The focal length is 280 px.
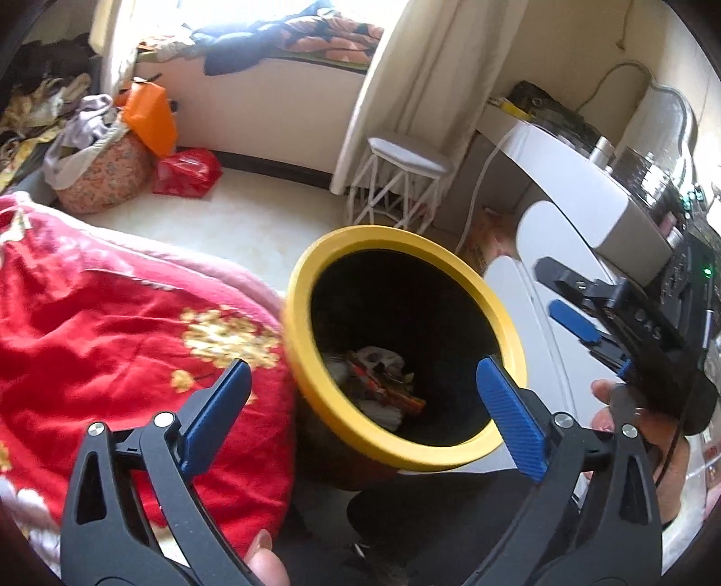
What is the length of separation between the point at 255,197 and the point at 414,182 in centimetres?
73.8

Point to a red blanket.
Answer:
(113, 338)

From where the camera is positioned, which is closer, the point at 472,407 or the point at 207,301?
the point at 207,301

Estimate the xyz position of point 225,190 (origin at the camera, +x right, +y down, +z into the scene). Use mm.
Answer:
(-657, -476, 1192)

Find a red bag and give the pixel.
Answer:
(187, 171)

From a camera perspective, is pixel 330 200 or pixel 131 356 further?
pixel 330 200

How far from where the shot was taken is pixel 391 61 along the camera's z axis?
2.508 feet

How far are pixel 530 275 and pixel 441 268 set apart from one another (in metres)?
0.38

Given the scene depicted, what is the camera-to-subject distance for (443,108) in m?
0.97

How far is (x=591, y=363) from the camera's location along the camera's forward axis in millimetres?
343

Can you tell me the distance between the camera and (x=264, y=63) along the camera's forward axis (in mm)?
909

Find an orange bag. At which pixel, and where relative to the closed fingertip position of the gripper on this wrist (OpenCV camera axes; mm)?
(151, 117), offset (-955, -812, 689)

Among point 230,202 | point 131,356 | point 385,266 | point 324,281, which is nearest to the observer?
point 131,356

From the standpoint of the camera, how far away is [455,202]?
1.30 m

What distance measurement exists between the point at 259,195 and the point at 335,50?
0.78 meters

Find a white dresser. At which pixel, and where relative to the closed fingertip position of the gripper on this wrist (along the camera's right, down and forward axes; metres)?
[586, 217], offset (0.461, -0.178, 0.282)

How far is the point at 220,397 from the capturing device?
0.262 feet

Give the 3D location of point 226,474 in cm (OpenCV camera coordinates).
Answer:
(-9.3, 13.0, 14.5)

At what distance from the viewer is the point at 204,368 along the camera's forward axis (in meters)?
0.19

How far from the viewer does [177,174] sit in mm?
1033

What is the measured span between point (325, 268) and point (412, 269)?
0.13m

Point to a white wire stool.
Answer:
(410,155)
